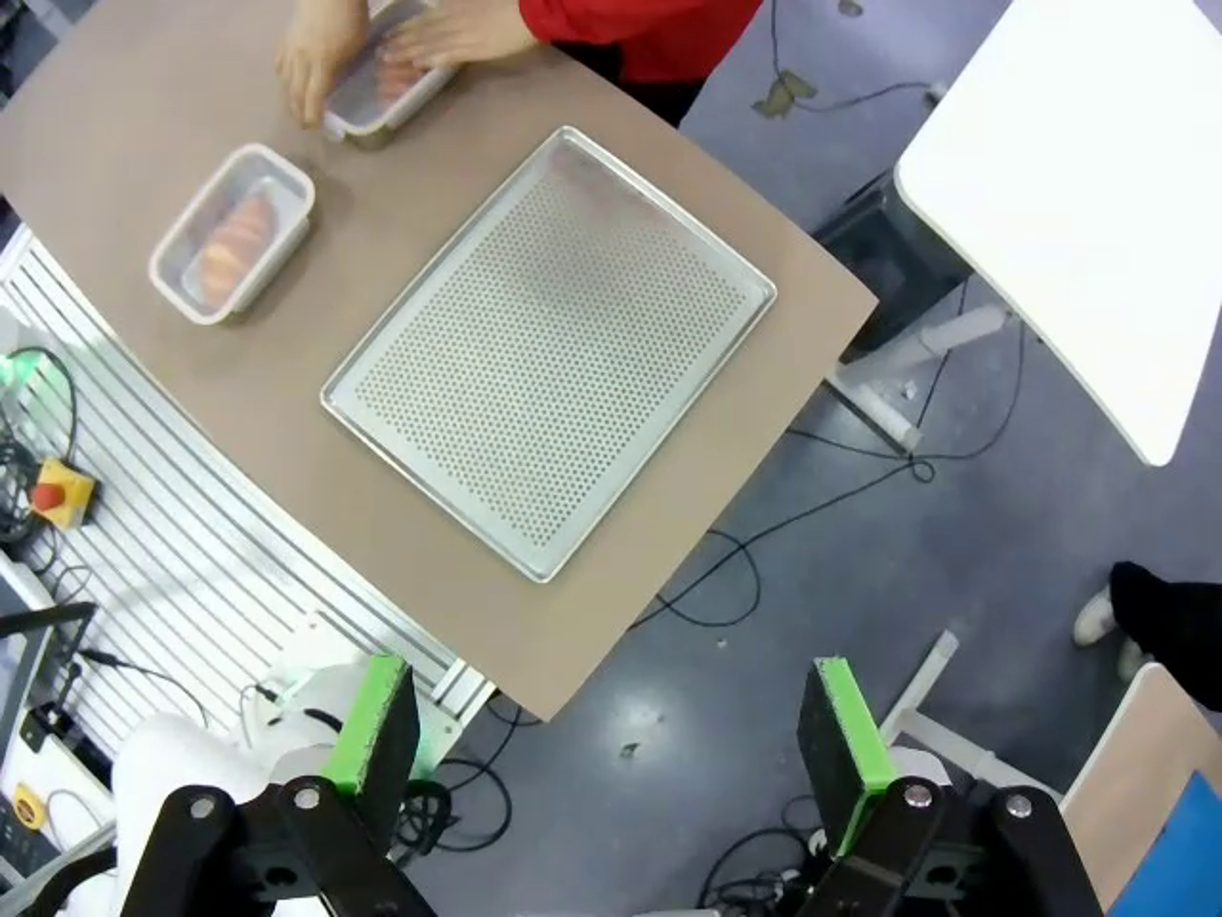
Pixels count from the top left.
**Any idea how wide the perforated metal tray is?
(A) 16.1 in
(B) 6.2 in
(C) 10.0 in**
A

